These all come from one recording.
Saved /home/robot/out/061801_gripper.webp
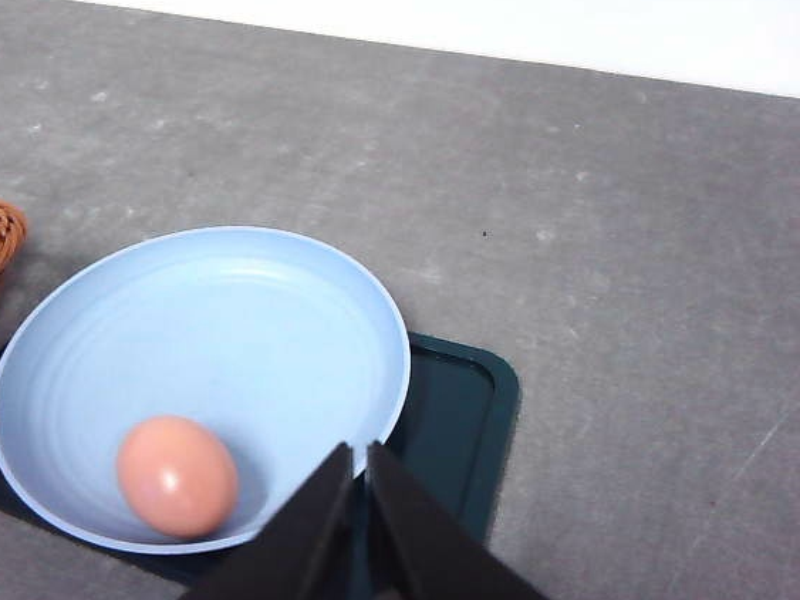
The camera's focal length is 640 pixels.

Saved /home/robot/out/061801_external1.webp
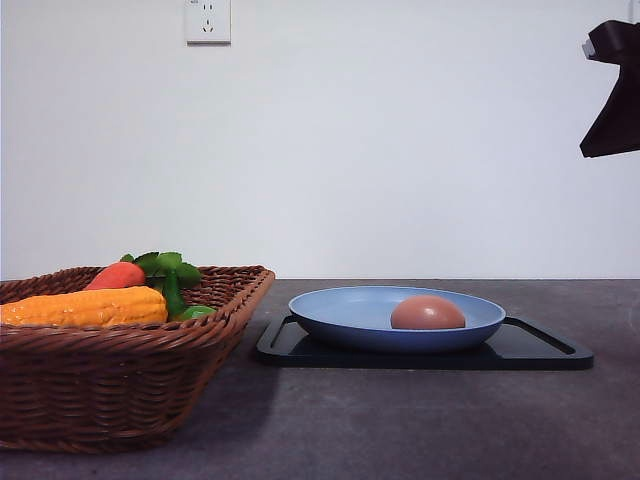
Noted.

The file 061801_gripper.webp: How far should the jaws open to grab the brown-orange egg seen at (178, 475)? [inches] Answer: 2.1 inches.
